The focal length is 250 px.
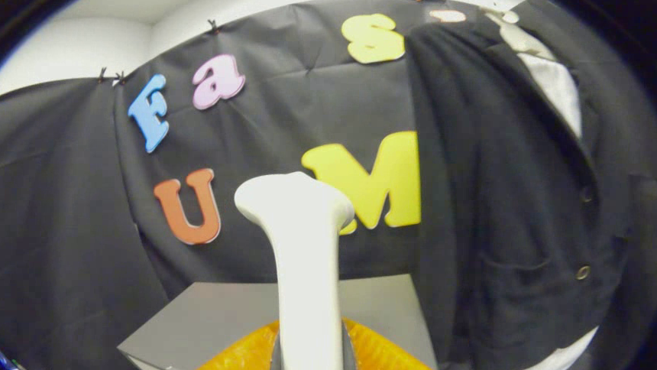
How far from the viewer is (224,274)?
795mm

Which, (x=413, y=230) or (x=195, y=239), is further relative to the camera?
(x=195, y=239)

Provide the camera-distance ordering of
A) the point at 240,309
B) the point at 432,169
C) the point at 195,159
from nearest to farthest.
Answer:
the point at 432,169 → the point at 240,309 → the point at 195,159

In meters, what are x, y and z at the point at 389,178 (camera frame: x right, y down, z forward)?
(0.168, -0.024, 0.671)

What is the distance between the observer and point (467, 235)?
0.808ft

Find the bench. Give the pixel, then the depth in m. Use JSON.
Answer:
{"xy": [218, 318], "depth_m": 0.359}

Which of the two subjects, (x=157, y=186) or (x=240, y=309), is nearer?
(x=240, y=309)

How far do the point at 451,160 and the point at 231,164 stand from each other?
0.669 meters

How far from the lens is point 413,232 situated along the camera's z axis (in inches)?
26.96

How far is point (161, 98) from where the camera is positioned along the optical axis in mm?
765

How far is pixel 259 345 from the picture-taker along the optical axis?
0.292 ft

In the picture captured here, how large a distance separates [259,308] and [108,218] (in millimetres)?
845

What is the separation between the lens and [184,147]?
0.767 m

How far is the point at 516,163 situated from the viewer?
7.95 inches

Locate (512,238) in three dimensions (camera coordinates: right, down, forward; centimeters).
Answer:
(20.5, 5.6, 20.9)

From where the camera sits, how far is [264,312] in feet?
1.230

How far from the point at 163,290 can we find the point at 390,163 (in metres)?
1.108

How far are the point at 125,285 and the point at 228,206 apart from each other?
2.068 ft
